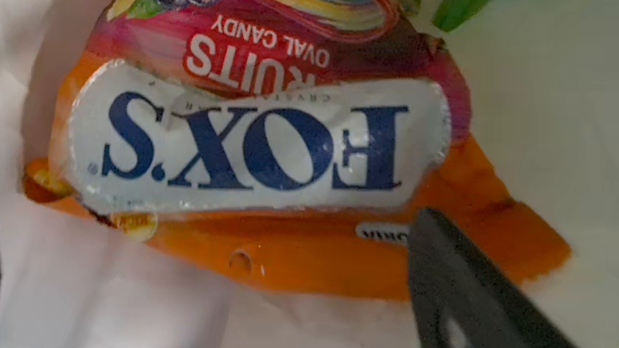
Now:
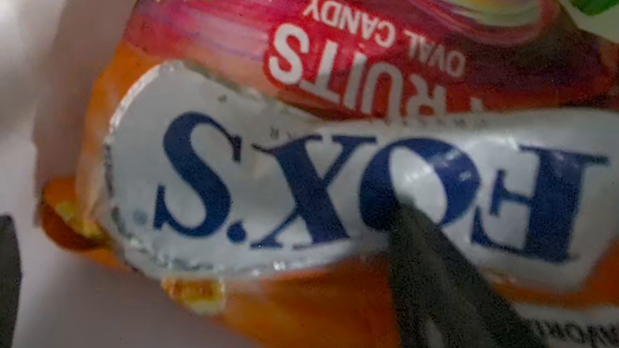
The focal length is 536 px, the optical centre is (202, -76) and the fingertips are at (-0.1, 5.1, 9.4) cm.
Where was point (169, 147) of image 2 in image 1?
[112, 116]
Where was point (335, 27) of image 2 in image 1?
[233, 36]
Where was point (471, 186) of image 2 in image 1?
[326, 143]
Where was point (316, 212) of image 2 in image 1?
[212, 157]
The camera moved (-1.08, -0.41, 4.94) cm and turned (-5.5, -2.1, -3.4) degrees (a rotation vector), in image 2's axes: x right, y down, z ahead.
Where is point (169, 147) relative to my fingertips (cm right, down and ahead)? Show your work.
Match in image 1: (112, 116)
Lens distortion: small
With the camera's turn undone = (112, 116) rotated by (5.5, 2.1, 3.4) degrees = (125, 54)
Shift in y = 54 - 147 = -93 px
Pixels from centre = 54 - (-76) = 130 px
Depth = (focal length * move down - pixels from centre * move ahead) / shift = (536 * (-0.41) - 130 * 4.94) / (-93) = (-219.76 - 642.2) / (-93) = -861.96 / (-93) = 9.3 cm
Right of the camera ~ -0.6 cm
Down from the camera ~ 3.6 cm
Offset = (right, down, depth) - fingertips = (-0.6, 3.6, 9.3) - (-0.1, 5.1, 9.4) = (-0.5, -1.5, -0.1) cm
Would the fingertips close on that exact spot? maybe
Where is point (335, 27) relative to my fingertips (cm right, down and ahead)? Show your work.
Match in image 1: (233, 36)
Lens distortion: small
With the camera's turn undone = (233, 36) rotated by (5.5, 2.1, 3.4) degrees = (247, -14)
Shift in x = 247 - 335 = -88 px
Pixels from centre = 247 - 202 = 45 px
Depth = (focal length * move right - pixels from centre * move ahead) / shift = (536 * (-1.08) - 45 * 4.94) / (-88) = (-578.88 - 222.3) / (-88) = -801.18 / (-88) = 9.1 cm
Right of the camera ~ 2.3 cm
Down from the camera ~ 1.6 cm
Offset = (right, down, depth) - fingertips = (2.3, 1.6, 9.1) - (-0.1, 5.1, 9.4) = (2.4, -3.5, -0.3) cm
Would the fingertips close on that exact spot? no
